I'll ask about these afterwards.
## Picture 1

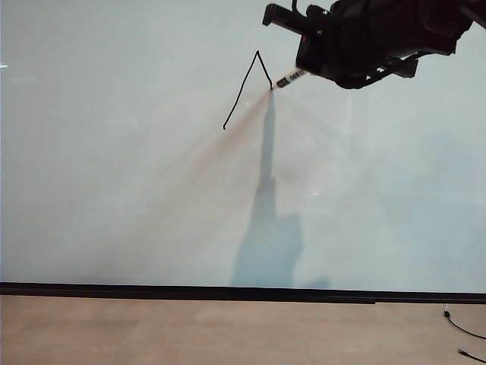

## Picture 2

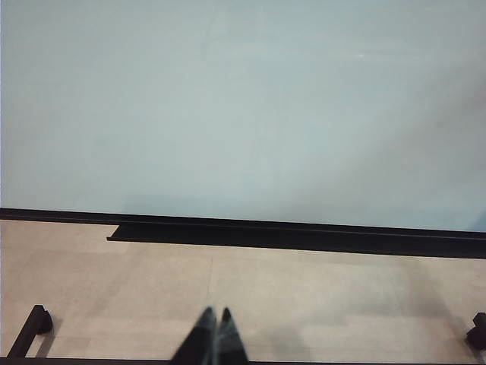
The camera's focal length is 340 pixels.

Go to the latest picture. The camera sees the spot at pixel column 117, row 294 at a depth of 513 mm.
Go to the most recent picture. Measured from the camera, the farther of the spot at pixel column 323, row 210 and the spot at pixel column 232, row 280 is the spot at pixel column 323, row 210.
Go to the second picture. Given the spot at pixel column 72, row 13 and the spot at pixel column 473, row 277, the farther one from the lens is the spot at pixel column 473, row 277.
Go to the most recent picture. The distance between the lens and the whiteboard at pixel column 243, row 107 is 533 mm.
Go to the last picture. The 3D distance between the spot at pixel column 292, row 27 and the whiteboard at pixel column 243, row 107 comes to 132 mm.
